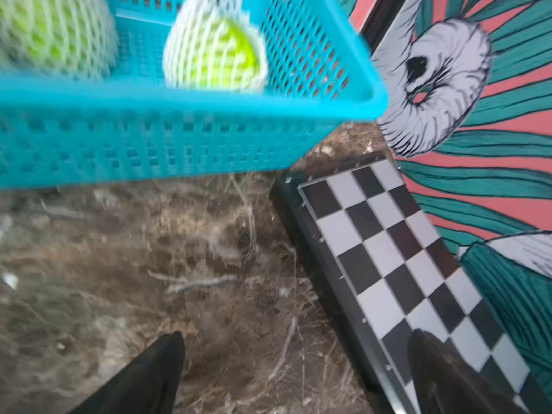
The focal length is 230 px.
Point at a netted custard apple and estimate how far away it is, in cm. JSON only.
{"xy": [216, 45], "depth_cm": 17.9}
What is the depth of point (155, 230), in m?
0.171
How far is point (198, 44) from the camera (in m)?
0.181
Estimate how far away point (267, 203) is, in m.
0.217
